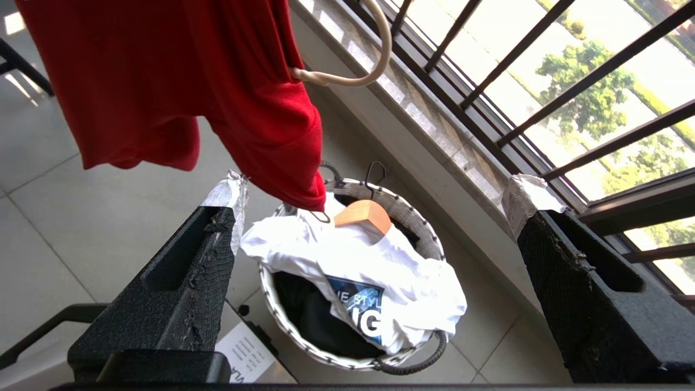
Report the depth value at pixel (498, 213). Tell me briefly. 899 mm from the camera.
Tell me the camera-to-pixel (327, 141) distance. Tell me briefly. Maybe 1177 mm.
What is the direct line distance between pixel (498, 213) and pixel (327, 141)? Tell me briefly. I get 583 mm.
